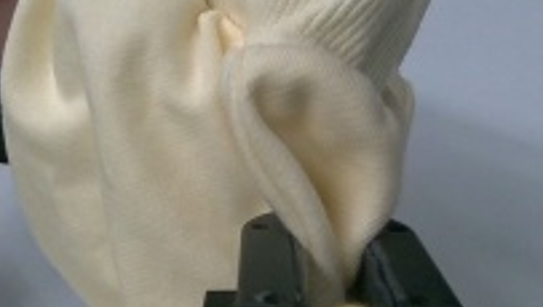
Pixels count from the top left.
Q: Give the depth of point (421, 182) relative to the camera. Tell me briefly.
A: Point (421, 182) appears at a camera distance of 24.6cm.
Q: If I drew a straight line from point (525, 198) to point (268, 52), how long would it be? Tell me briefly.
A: distance from point (525, 198) to point (268, 52) is roughly 16.5cm
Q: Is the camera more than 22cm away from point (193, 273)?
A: Nope.
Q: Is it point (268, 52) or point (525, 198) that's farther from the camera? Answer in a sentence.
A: In terms of distance to the camera, between point (268, 52) and point (525, 198) the larger belongs to point (525, 198).
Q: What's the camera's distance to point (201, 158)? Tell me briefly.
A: Looking through the camera, point (201, 158) is about 9.8cm away.
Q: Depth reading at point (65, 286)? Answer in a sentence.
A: Seen from the camera, point (65, 286) lies at a depth of 28.1cm.
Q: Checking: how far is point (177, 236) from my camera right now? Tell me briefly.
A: The camera's distance to point (177, 236) comes out to 10.1cm.
